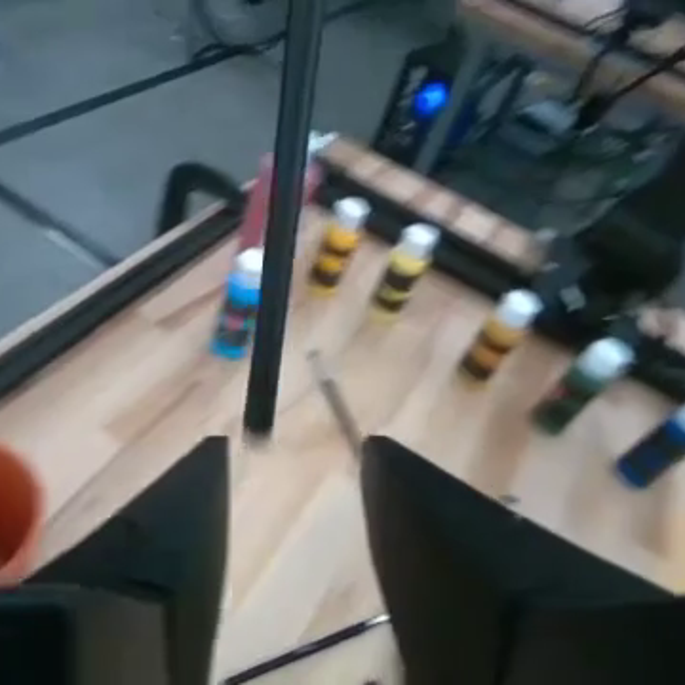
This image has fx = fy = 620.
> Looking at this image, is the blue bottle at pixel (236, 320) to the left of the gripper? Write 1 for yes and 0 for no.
1
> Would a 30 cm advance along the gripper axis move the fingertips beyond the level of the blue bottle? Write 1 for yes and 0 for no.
0
